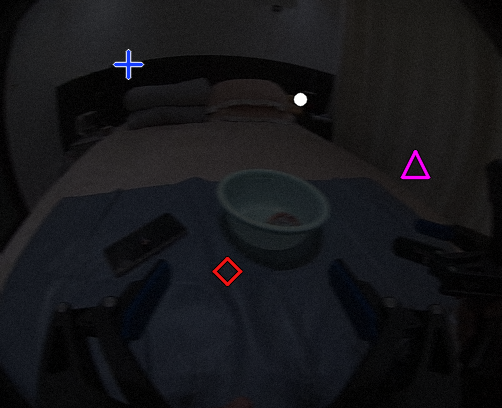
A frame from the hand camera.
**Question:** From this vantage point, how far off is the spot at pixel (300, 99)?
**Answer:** Looks like 174.5 centimeters.

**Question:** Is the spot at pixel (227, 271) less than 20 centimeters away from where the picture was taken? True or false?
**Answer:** False

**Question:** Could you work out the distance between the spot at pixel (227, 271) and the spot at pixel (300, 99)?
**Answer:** Around 194.1 centimeters, point to point.

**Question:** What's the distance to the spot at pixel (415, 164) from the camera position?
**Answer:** It's about 91.6 centimeters away.

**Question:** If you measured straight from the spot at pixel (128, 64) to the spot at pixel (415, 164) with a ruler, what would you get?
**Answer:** Around 240.2 centimeters.

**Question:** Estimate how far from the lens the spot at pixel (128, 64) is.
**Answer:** Approximately 117.0 centimeters.

